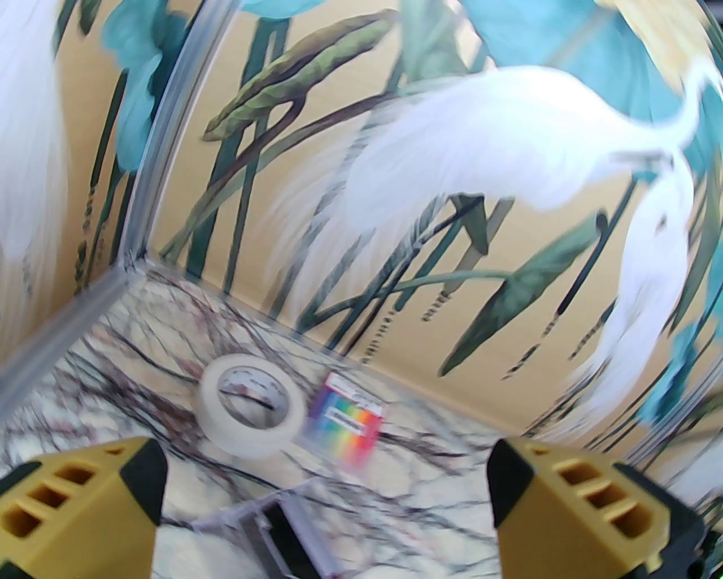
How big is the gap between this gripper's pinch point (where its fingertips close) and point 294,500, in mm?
223

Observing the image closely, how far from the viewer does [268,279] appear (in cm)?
54.2

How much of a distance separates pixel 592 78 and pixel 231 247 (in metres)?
0.565

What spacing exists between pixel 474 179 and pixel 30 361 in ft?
1.865

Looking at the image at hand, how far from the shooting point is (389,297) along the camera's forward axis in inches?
20.68

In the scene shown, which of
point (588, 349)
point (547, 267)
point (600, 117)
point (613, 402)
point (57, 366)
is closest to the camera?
point (57, 366)

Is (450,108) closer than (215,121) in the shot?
Yes

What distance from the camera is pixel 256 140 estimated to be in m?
0.453

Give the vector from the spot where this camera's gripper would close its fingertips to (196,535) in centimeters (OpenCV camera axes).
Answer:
(-11.0, 18.0, 16.4)

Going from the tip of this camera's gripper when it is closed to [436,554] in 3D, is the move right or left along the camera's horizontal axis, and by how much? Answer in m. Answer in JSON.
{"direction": "right", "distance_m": 0.133}

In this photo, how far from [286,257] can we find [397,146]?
21.3 centimetres

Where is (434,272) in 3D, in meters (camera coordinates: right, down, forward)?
(0.143, -0.008, 0.499)

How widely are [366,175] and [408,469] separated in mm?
378

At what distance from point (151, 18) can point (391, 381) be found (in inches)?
22.88

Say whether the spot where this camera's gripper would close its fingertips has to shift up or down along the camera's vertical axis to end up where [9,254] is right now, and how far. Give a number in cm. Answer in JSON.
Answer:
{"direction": "up", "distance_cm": 6.9}

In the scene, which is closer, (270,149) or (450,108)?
(450,108)

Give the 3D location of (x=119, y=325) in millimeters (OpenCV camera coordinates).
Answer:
(-247, 56, 393)

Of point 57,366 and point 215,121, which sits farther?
point 215,121

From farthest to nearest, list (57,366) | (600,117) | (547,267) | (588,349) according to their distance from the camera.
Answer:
(588,349) > (547,267) > (600,117) > (57,366)

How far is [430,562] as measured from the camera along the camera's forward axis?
1.057 ft

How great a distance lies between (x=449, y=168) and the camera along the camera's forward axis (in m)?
0.432

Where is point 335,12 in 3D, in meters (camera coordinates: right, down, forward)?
(0.009, -0.316, 0.363)

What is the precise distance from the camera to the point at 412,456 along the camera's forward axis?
455 millimetres

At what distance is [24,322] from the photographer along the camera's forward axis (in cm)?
32.3

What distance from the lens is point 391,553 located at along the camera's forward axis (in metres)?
0.319

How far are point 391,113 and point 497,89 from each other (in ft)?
0.453

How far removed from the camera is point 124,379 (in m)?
0.345
